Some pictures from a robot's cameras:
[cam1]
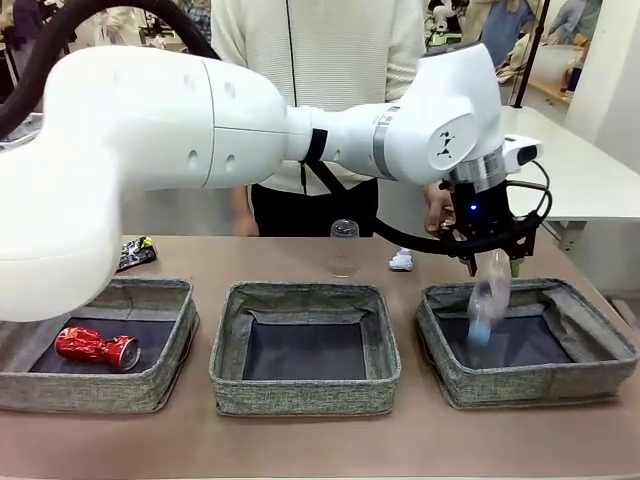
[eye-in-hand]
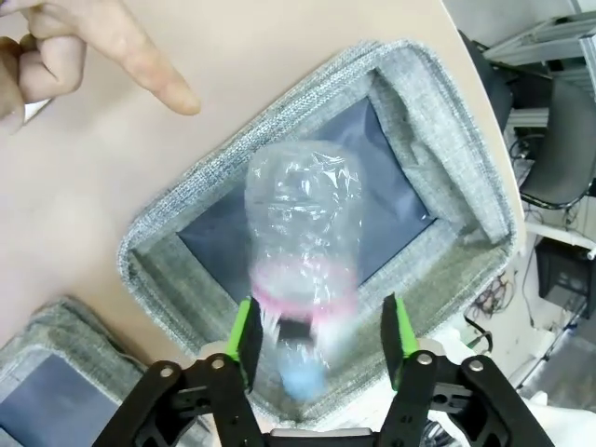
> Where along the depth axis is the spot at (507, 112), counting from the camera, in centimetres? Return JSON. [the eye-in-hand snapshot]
{"estimate_cm": 103.4}
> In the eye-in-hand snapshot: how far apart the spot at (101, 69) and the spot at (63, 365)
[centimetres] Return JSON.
{"estimate_cm": 27.7}
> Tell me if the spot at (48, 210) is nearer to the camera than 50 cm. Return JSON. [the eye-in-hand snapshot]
{"estimate": true}
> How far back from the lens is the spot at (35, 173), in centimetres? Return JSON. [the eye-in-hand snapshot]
{"estimate_cm": 22.2}
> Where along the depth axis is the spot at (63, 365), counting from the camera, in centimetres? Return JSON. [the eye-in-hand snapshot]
{"estimate_cm": 25.4}
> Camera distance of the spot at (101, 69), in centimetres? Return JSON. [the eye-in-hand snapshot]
{"estimate_cm": 22.3}
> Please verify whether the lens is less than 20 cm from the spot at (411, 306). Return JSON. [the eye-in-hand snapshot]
{"estimate": false}
